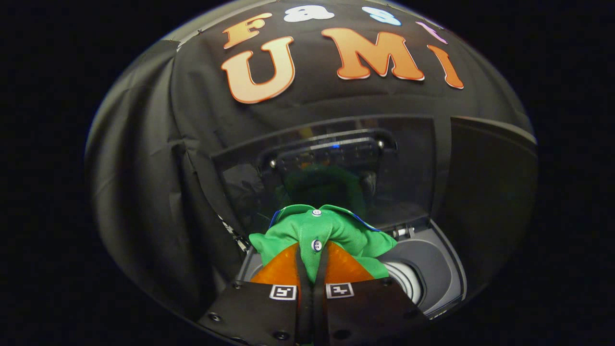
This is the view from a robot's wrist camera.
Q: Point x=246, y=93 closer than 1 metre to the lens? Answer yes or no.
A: Yes
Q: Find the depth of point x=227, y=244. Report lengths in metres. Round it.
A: 0.66 metres
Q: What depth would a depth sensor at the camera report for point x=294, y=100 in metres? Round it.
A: 0.50 metres
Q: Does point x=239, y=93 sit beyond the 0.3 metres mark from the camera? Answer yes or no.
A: Yes
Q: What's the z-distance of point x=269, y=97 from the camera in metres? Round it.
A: 0.50 metres
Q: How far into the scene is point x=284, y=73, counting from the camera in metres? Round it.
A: 0.45 metres
